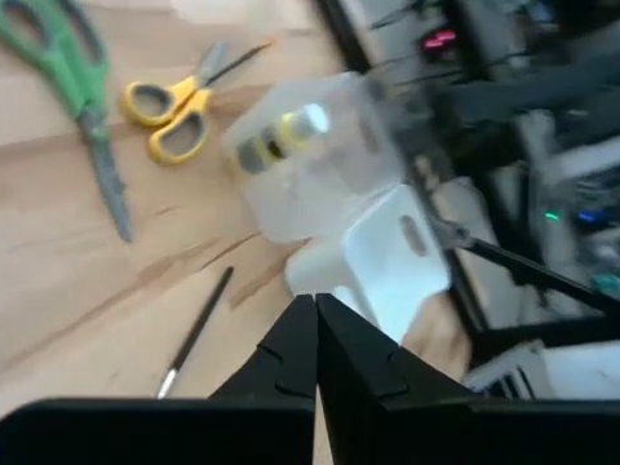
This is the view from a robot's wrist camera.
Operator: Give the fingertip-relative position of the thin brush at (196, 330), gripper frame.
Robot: 7.4cm to the left, 12.3cm down, 18.4cm forward
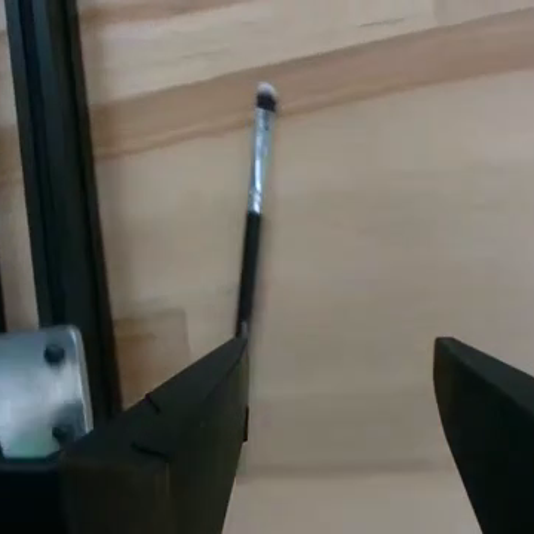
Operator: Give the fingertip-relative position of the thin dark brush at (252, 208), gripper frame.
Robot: 3.0cm to the left, 1.1cm up, 10.5cm forward
